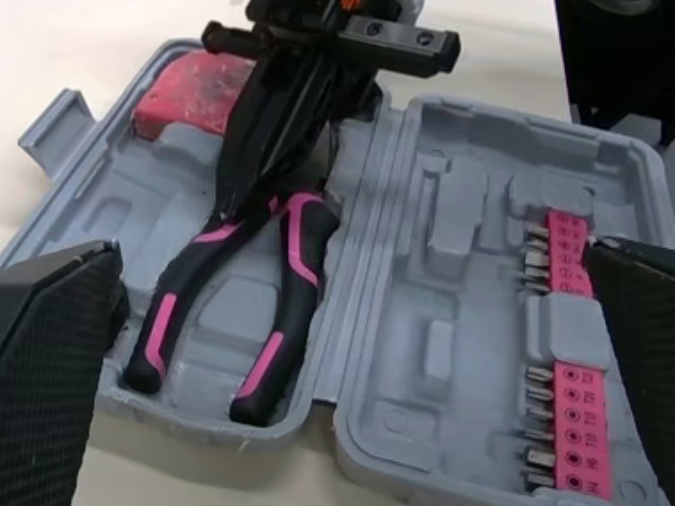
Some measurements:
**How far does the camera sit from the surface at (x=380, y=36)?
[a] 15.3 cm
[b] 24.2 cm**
b

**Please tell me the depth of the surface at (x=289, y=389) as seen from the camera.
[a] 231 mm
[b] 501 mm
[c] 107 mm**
a

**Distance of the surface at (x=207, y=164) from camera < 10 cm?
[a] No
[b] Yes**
a

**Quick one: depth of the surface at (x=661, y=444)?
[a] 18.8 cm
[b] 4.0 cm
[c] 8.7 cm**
c

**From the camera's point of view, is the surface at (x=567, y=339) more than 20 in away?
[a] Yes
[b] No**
b

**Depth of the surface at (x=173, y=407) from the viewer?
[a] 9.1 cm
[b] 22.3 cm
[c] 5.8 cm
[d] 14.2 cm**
b

